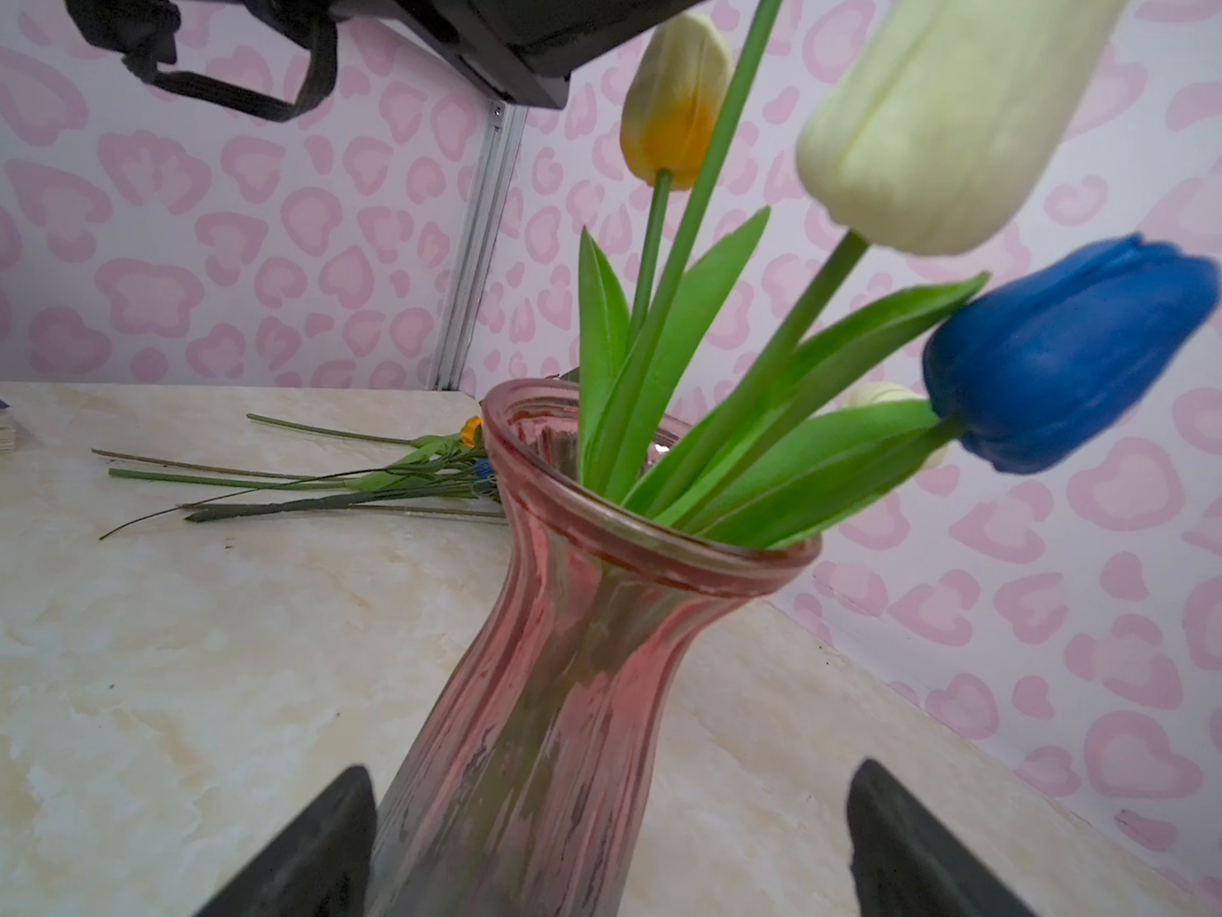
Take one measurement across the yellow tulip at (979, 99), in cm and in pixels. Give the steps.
Real size: about 2.7 cm
Opposite edges: (876, 35), (1055, 146)
Apparent size = sqrt((1055 - 876)^2 + (146 - 35)^2) = 211 px
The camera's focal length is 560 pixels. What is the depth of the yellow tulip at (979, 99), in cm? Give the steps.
Depth = focal length * real size / apparent size = 560 * 2.7 / 211 = 7.2 cm
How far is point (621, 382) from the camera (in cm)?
16.3
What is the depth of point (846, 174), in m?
0.079
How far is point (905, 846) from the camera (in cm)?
7.5
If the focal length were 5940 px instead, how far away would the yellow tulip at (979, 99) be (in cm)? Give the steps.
Depth = focal length * real size / apparent size = 5940 * 2.7 / 211 = 76.0 cm
